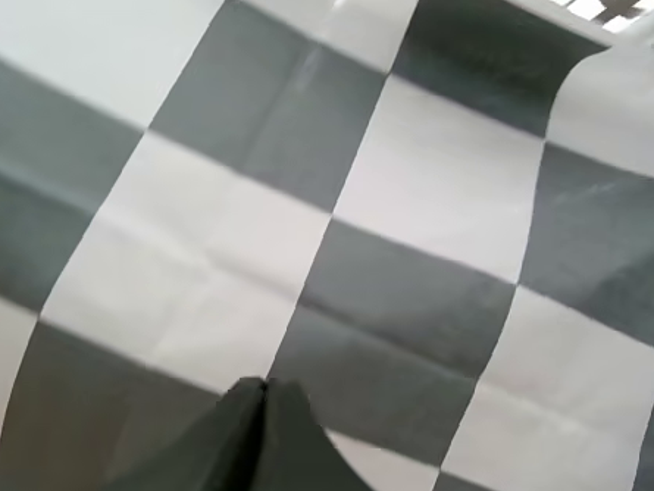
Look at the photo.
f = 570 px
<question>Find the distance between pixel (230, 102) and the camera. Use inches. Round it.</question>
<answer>roughly 18 in</answer>
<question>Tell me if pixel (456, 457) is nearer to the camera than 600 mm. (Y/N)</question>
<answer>Y</answer>
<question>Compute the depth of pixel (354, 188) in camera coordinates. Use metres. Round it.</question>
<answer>roughly 0.46 m</answer>
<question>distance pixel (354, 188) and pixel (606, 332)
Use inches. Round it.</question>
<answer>roughly 9 in</answer>
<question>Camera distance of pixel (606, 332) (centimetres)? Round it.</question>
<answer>roughly 47 cm</answer>
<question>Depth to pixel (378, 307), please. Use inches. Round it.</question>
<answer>roughly 17 in</answer>
